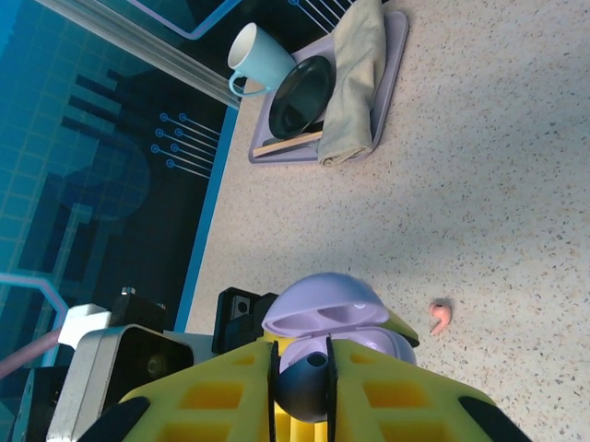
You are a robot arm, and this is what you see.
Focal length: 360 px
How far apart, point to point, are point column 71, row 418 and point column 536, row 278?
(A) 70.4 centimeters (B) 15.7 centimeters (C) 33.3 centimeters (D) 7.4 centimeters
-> C
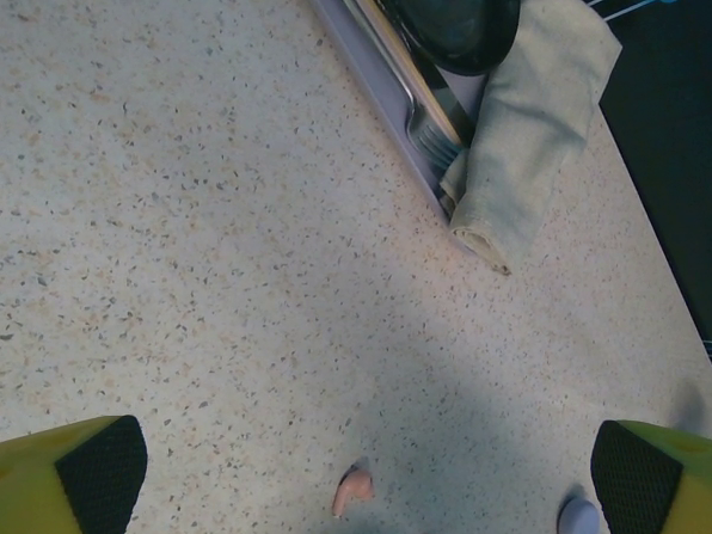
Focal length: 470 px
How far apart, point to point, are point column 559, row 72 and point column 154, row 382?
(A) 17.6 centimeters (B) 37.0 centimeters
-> B
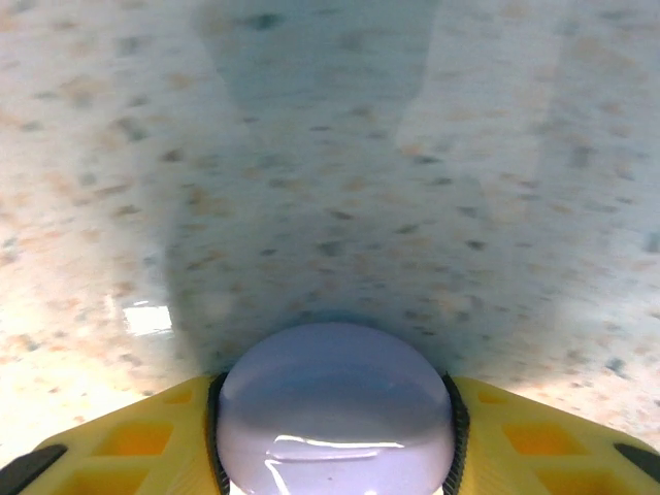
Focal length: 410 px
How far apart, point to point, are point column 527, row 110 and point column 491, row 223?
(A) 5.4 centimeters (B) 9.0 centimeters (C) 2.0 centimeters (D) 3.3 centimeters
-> C
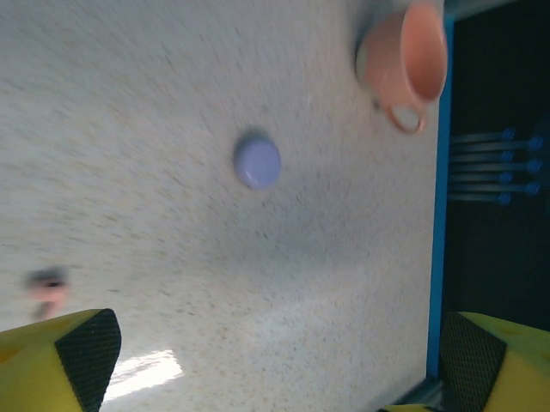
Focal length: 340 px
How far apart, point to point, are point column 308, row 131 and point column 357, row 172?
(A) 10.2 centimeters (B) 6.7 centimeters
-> A
